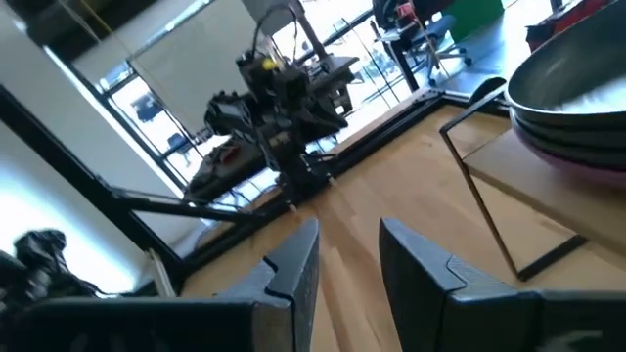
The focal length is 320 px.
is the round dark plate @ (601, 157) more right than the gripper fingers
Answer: yes
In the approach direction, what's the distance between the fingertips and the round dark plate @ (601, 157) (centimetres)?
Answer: Counting only the direction the gripper points, the round dark plate @ (601, 157) is ahead of the jaw tips by 4.8cm.
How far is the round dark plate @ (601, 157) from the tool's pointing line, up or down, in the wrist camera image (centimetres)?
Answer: The gripper's vertical error to the round dark plate @ (601, 157), expressed in its own frame, is 1.1cm up.
